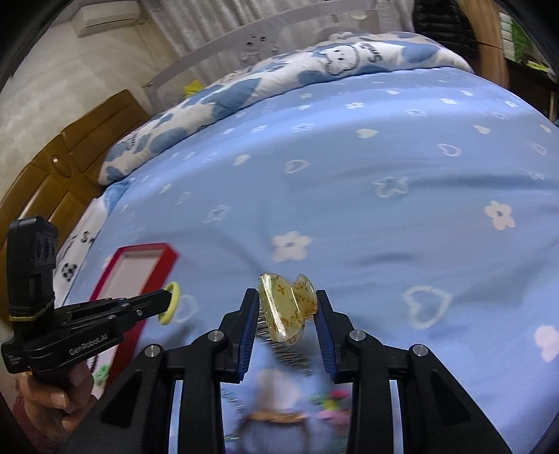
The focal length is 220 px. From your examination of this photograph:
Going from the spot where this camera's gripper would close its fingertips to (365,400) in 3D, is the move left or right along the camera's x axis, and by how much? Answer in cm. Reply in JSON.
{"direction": "right", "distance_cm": 2.2}

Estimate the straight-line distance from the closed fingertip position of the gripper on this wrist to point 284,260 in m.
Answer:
0.093

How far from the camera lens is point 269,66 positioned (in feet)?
2.358

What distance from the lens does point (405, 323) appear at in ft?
0.448

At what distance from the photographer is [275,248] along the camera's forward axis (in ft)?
0.772

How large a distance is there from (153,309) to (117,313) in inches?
1.25

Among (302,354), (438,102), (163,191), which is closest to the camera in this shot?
(302,354)

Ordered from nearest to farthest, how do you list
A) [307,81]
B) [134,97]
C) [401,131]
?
[401,131] < [307,81] < [134,97]

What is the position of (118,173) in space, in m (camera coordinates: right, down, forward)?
(-0.891, -0.360, 0.872)

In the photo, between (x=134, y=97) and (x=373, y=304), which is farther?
(x=134, y=97)

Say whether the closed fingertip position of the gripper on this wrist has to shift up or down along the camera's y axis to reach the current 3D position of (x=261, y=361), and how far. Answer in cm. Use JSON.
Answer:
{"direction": "down", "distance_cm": 6.6}

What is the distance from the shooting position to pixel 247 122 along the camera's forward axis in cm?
58.4

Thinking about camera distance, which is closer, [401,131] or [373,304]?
[373,304]

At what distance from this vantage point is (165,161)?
2.236 ft

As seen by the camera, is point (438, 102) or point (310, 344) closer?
point (310, 344)

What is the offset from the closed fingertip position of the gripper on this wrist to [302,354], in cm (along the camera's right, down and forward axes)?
(1.4, 5.4, 2.3)

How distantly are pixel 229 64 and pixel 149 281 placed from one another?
1494 millimetres

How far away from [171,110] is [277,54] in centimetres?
74.8

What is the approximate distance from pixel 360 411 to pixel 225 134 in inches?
26.84

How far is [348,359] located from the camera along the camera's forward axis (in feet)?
0.214

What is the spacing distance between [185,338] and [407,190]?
299 mm

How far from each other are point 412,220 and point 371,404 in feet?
0.637

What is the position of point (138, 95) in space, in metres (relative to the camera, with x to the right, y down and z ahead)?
(-1.173, -1.169, 1.159)

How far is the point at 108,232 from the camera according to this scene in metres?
0.539

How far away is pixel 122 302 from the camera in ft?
0.415

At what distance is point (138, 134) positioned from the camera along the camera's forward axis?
2.947 ft

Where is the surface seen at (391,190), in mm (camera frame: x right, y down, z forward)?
(126, -57, 224)
